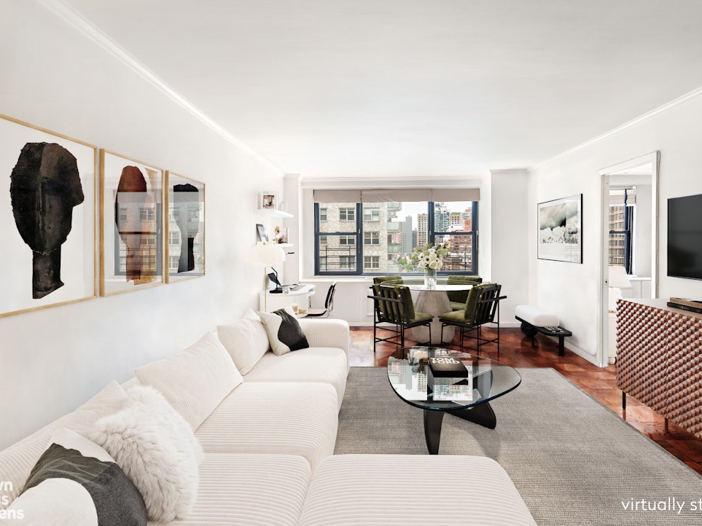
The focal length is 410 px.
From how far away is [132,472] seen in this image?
1.42 m

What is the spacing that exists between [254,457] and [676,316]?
9.38 feet

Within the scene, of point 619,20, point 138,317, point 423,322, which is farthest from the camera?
point 423,322

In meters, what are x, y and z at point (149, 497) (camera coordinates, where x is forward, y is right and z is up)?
(1.44, -0.70, -0.82)

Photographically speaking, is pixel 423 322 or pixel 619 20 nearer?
pixel 619 20

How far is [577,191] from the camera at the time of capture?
16.5ft

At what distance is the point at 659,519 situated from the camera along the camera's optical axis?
2.09 meters

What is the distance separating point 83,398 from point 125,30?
192 centimetres

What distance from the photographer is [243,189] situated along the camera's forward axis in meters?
4.81

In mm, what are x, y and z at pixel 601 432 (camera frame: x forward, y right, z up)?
(3051, 1917, -1295)

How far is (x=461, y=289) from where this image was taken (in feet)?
19.5

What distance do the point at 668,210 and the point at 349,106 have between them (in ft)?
9.22

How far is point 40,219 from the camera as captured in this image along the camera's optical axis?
183 centimetres

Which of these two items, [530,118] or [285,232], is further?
[285,232]

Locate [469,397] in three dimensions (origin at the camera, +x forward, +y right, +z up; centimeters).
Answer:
(274, 81, -91)

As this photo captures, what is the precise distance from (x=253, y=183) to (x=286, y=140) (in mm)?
876

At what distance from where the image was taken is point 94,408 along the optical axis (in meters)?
1.70

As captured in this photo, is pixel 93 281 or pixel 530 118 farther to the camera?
pixel 530 118

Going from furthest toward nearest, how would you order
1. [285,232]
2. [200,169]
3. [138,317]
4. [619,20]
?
1. [285,232]
2. [200,169]
3. [138,317]
4. [619,20]

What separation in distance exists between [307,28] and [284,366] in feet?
7.58

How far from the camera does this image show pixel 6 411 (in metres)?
1.68

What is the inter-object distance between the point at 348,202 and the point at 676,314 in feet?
17.1

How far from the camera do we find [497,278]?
6592 millimetres
